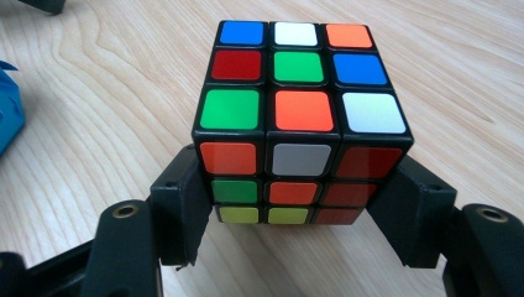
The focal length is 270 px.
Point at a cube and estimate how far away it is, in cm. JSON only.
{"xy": [297, 116], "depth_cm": 6.4}
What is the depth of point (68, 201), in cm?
12.9
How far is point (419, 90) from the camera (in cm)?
17.7
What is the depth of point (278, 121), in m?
0.063
